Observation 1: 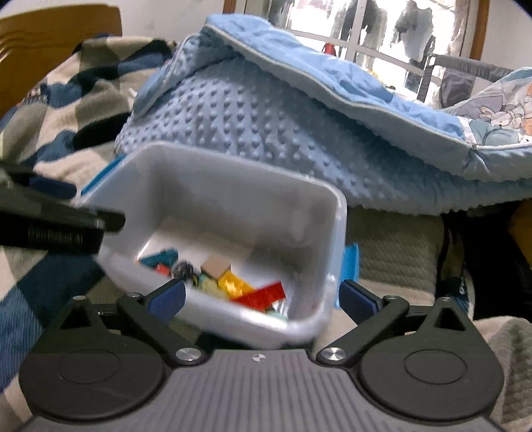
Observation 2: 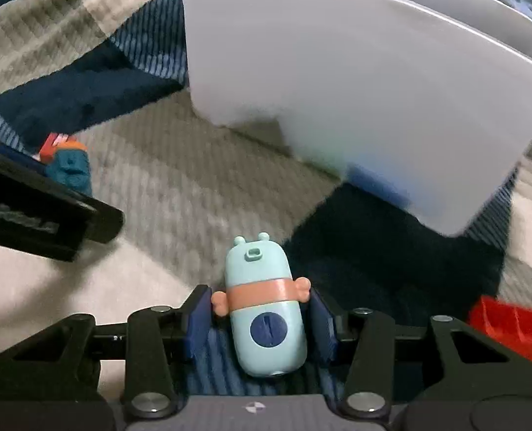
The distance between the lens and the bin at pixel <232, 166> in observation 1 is 30 centimetres.
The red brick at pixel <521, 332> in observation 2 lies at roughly 16 centimetres from the camera.
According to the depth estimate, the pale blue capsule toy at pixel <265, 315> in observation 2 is 13 centimetres from the camera.
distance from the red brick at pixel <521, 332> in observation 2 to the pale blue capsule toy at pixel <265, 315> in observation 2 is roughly 15 centimetres
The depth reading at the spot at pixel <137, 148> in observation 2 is 24 centimetres.
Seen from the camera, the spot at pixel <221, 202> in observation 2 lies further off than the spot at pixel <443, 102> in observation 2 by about 4 centimetres.
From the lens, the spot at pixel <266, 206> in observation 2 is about 22 centimetres away.
